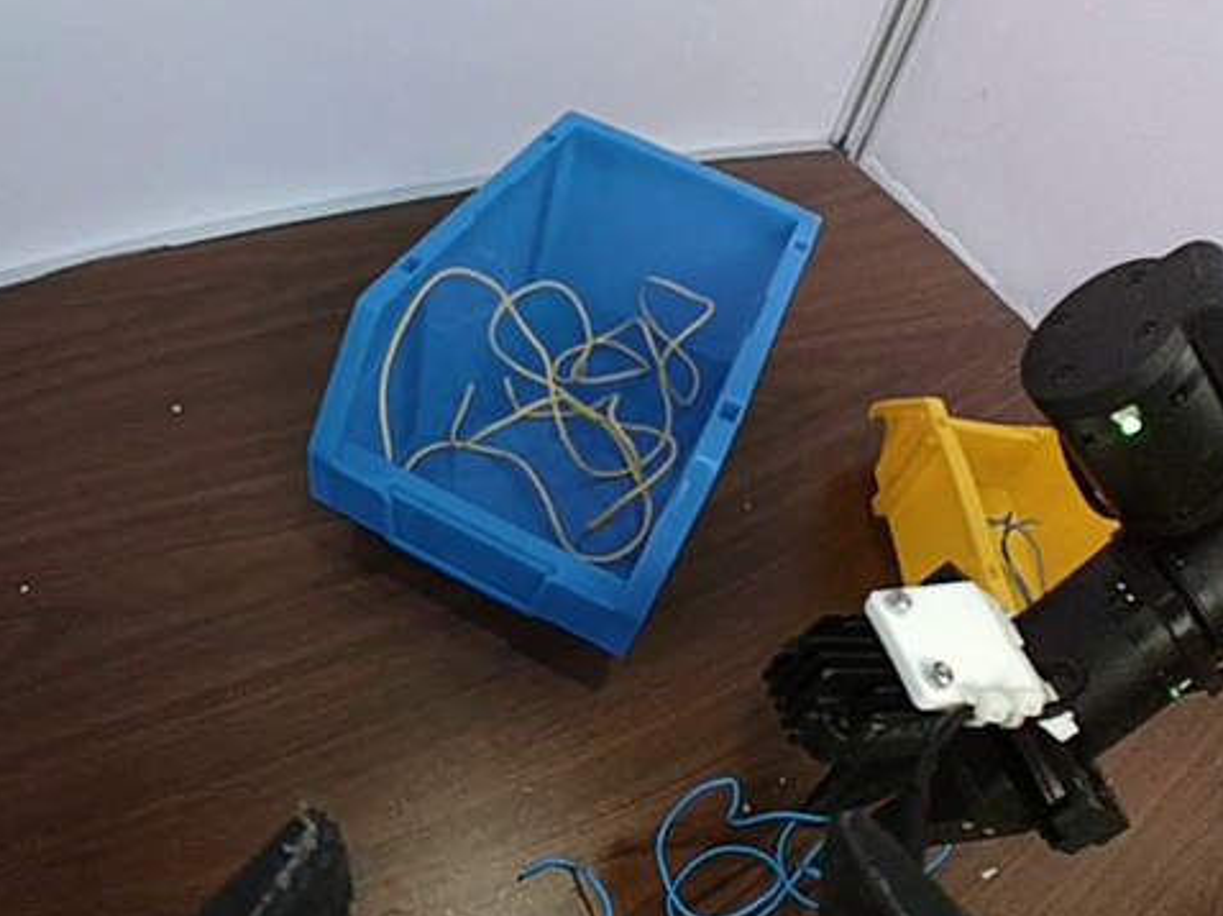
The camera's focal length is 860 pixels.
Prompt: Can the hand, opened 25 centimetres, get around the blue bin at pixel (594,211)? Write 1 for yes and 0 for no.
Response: 1

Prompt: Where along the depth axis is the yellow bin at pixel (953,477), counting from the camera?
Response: about 37.9 centimetres

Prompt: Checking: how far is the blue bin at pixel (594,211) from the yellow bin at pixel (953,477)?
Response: about 24.3 centimetres

